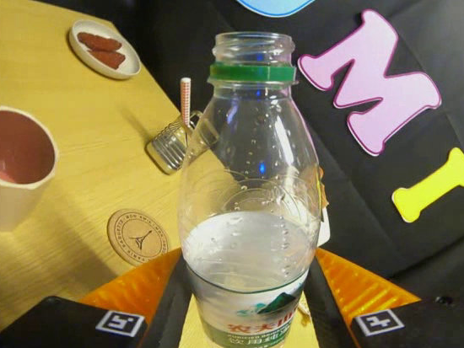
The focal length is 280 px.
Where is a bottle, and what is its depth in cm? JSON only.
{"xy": [249, 173], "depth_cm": 9.3}
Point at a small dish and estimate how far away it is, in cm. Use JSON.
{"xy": [84, 25], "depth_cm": 55.3}
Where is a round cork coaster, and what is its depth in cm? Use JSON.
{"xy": [137, 234], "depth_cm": 26.9}
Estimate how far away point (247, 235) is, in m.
0.095
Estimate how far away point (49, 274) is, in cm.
16.1
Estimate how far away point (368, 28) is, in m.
0.613
